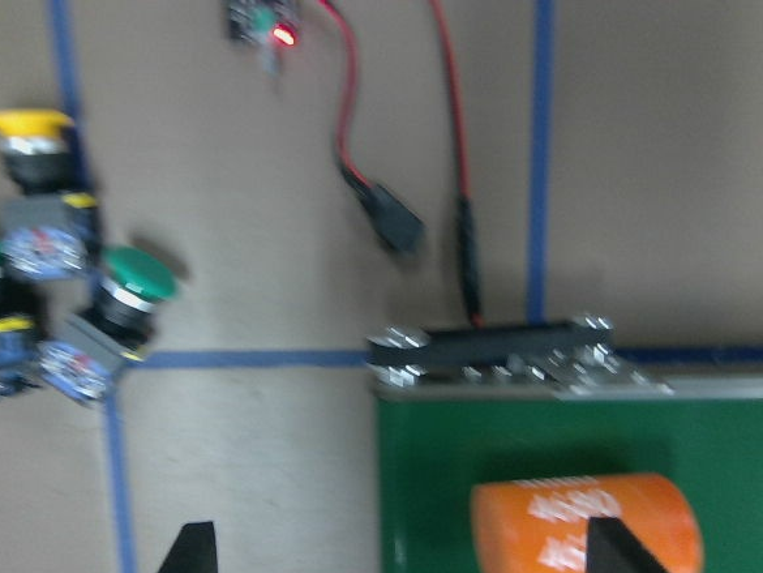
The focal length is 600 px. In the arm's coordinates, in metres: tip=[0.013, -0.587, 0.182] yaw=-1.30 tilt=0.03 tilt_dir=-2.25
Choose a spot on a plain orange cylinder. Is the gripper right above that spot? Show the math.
Plain orange cylinder: at (530, 522)
Spot straight below the gripper: (368, 371)
Offset right in the picture ≈ 0.072 m
Offset up in the picture ≈ -0.057 m
Picture right, in the arm's axes = (cos(yaw), sin(yaw)) = (cos(-1.30), sin(-1.30)) = (0.267, -0.964)
Picture up, in the arm's axes = (-sin(yaw), cos(yaw)) = (0.964, 0.267)
Move = offset right × picture right + offset up × picture up = 0.072 × (0.267, -0.964) + (-0.057) × (0.964, 0.267) = (-0.036, -0.085) m
Goal = tip + move = (0.013, -0.587) + (-0.036, -0.085) = (-0.023, -0.672) m
Distance to move = √((-0.036)² + (-0.085)²) = 0.092 m
Lined up (within 0.02 m)? 0.092 ≥ 0.02, so no
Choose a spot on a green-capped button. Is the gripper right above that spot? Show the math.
Green-capped button: at (138, 273)
Spot straight below the gripper: (368, 371)
Offset right in the picture ≈ -0.119 m
Offset up in the picture ≈ 0.061 m
Picture right, in the arm's axes = (cos(yaw), sin(yaw)) = (cos(-1.30), sin(-1.30)) = (0.267, -0.964)
Picture up, in the arm's axes = (-sin(yaw), cos(yaw)) = (0.964, 0.267)
Move = offset right × picture right + offset up × picture up = -0.119 × (0.267, -0.964) + 0.061 × (0.964, 0.267) = (0.027, 0.131) m
Goal = tip + move = (0.013, -0.587) + (0.027, 0.131) = (0.040, -0.456) m
Distance to move = √(0.027² + 0.131²) = 0.134 m
Lined up (within 0.02 m)? 0.134 ≥ 0.02, so no
